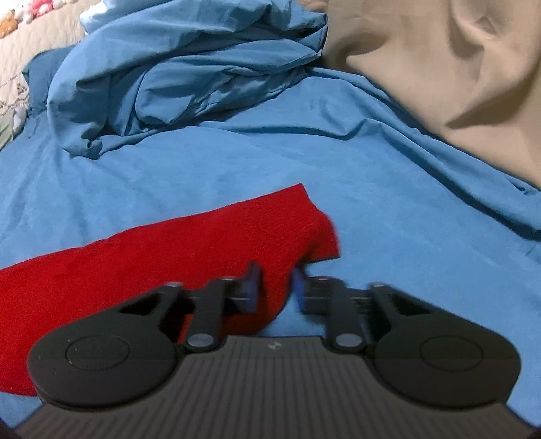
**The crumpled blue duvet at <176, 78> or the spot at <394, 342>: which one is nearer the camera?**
the spot at <394, 342>

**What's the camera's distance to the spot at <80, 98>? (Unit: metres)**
around 0.229 metres

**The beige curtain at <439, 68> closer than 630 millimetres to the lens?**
yes

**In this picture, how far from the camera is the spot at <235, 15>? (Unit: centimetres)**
around 30.3 centimetres

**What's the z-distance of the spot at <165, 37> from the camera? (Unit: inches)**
around 10.0 inches

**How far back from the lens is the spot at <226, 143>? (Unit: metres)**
around 0.255 metres

